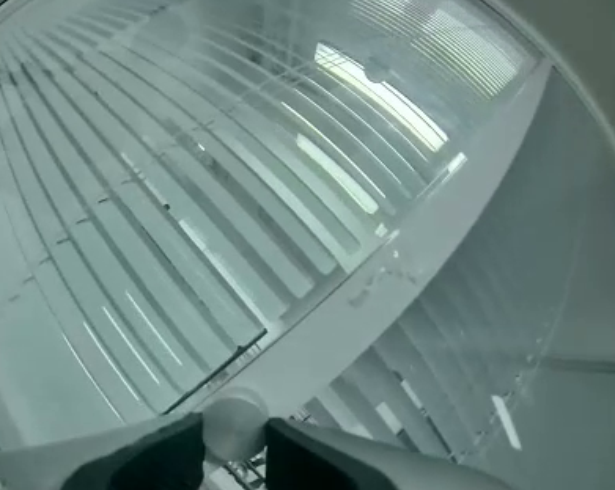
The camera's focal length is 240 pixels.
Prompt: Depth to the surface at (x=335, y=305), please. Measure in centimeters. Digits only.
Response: 11.8

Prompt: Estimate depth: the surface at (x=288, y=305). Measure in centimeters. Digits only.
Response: 13.4

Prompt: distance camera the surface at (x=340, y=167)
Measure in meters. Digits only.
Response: 0.177

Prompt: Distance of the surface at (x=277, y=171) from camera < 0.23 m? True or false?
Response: true

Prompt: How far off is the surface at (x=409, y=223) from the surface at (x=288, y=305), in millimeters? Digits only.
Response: 88

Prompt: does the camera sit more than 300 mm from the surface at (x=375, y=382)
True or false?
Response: false

